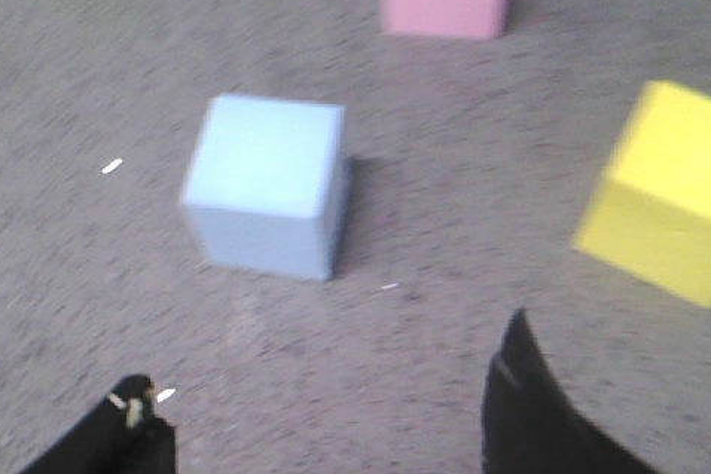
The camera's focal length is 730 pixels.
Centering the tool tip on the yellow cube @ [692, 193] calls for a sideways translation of fifteen centimetres to the right.
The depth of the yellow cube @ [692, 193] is twenty-nine centimetres.
